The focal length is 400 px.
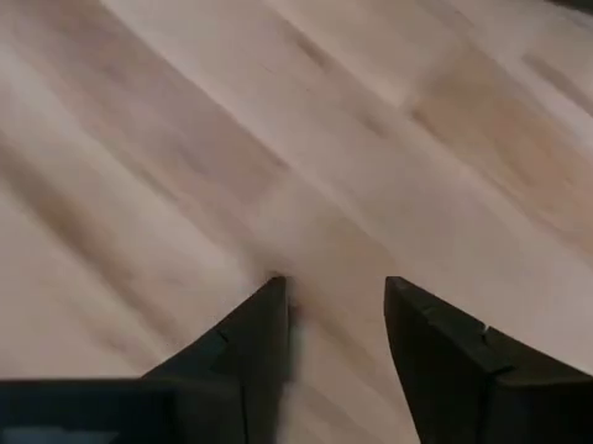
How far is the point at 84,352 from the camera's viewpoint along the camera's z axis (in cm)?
16.7

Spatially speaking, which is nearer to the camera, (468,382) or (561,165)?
(468,382)

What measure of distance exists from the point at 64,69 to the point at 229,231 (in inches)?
4.00

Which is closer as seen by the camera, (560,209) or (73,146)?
(560,209)

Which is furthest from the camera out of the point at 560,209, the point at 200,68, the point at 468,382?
the point at 200,68

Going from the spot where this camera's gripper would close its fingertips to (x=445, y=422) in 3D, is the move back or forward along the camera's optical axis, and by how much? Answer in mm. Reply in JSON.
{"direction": "back", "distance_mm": 37}

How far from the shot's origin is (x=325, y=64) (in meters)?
0.159

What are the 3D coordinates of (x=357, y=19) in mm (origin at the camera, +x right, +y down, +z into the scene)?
(24, -80, 158)

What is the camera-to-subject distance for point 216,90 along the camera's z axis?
16.4 cm

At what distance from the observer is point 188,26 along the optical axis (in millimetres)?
167

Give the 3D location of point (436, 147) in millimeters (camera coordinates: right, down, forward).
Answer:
(53, -28, 152)

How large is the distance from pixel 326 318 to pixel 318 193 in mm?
49

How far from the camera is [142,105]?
16.8 centimetres

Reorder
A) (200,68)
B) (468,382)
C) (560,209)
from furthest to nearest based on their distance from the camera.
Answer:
(200,68) > (560,209) > (468,382)

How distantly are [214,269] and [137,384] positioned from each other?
0.415 ft

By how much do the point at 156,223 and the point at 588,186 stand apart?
0.166 metres

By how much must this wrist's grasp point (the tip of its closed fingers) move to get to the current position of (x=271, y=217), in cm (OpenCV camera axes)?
(-2.3, -2.1, 5.0)

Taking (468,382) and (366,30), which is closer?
(468,382)

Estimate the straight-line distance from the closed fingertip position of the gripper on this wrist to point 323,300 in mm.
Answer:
47

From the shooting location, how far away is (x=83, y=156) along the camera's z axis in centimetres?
17.1

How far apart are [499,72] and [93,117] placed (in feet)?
0.541

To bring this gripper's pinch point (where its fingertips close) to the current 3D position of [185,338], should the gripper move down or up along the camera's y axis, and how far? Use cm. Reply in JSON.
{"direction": "down", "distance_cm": 2.8}

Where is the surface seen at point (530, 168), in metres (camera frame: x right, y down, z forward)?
(0.087, -0.020, 0.147)

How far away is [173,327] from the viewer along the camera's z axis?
0.532 feet

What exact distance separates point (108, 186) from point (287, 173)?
0.076m

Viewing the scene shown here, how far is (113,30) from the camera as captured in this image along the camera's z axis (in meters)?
0.172

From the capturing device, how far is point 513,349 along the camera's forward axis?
0.065 m
